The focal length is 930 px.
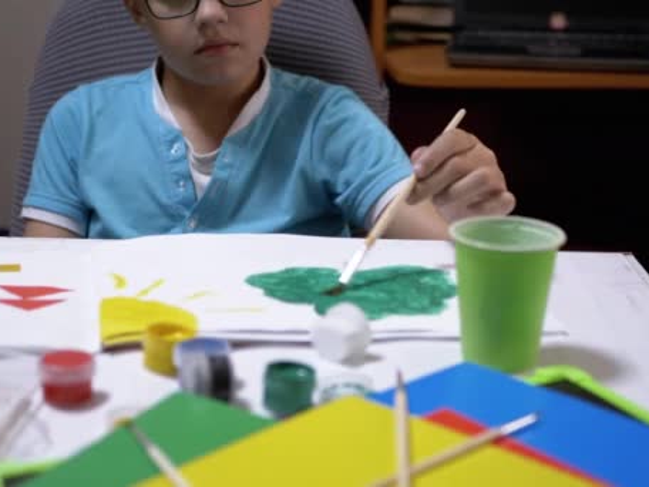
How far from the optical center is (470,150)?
890mm

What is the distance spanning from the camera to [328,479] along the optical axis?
0.48 meters

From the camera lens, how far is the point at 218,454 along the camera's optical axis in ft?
1.65

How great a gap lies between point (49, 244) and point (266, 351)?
1.16ft

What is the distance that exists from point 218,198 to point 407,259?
0.33 m

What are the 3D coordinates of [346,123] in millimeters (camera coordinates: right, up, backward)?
(28, 153, -1193)

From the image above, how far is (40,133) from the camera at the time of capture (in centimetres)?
134

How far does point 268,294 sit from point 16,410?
256 mm

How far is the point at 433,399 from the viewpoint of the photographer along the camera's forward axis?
0.58 metres

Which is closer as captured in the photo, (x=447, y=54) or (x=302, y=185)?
(x=302, y=185)

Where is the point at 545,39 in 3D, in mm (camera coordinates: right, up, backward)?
(408, 376, -1724)

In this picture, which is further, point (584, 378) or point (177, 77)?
point (177, 77)

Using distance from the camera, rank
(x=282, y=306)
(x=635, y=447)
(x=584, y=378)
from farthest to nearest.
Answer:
(x=282, y=306), (x=584, y=378), (x=635, y=447)

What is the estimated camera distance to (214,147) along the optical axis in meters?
1.18

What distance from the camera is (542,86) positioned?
1578 millimetres

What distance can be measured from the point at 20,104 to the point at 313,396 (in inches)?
63.1

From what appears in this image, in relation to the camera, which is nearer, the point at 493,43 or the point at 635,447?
the point at 635,447

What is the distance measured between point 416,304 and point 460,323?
0.31 feet

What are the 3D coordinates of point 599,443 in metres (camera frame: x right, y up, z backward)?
(0.16, -0.11, -0.53)

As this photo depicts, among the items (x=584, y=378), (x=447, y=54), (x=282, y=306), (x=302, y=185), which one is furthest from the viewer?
(x=447, y=54)

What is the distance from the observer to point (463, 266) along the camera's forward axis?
643mm

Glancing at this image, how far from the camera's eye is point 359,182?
44.8 inches

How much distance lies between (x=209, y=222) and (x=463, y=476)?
0.70m
